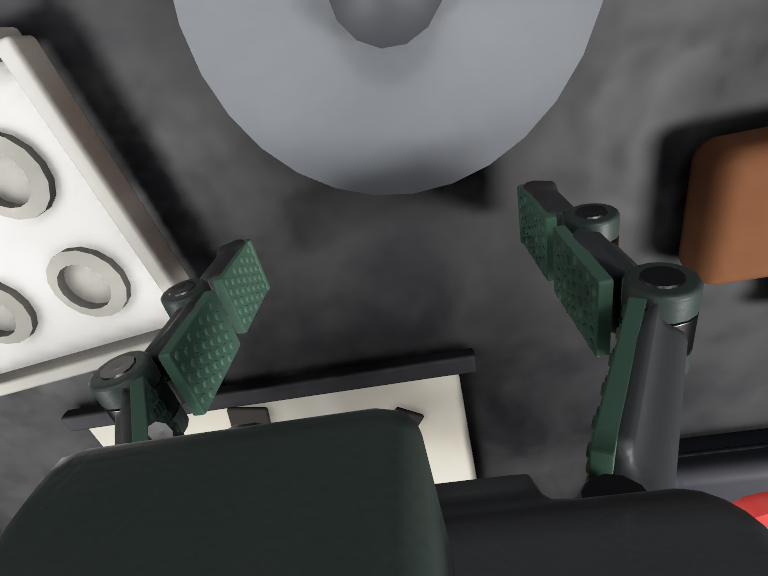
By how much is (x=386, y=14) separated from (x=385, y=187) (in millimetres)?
57

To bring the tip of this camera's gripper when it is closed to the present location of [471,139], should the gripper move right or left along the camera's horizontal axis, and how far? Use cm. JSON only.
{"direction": "right", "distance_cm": 2.8}

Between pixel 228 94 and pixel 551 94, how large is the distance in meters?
0.10

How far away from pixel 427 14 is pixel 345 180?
5.8 centimetres

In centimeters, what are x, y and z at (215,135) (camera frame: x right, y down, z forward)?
(-6.9, -6.2, 18.1)

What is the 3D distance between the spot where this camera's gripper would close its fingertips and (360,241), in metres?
0.04

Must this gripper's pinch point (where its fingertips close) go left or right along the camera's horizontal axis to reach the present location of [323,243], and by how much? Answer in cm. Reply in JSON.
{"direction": "left", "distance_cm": 2.8}

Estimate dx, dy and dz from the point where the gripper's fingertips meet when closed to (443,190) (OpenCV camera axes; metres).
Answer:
(0.025, -0.029, 0.020)

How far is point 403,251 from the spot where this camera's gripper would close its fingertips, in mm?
37

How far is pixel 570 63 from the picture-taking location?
0.14 meters

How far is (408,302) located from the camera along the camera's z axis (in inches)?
8.74

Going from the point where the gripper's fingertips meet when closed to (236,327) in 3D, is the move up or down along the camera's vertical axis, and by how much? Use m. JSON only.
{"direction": "down", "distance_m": 0.028}

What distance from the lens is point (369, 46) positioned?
0.13 m

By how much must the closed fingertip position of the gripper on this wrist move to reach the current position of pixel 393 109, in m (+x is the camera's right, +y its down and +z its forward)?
(0.003, -0.042, -0.033)

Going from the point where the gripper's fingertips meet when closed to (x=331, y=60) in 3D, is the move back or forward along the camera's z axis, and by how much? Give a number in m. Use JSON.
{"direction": "back", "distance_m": 0.040}

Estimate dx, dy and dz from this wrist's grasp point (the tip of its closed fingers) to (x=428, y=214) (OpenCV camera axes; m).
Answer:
(0.020, -0.019, 0.026)

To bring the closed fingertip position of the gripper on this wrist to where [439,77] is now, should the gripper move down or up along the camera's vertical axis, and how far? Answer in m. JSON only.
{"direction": "up", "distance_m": 0.050}

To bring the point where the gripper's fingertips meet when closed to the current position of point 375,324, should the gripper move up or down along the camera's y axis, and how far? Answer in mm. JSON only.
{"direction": "down", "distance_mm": 32}

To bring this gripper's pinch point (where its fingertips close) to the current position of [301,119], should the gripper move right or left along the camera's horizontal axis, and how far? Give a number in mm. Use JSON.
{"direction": "left", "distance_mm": 27}

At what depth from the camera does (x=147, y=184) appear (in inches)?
7.59
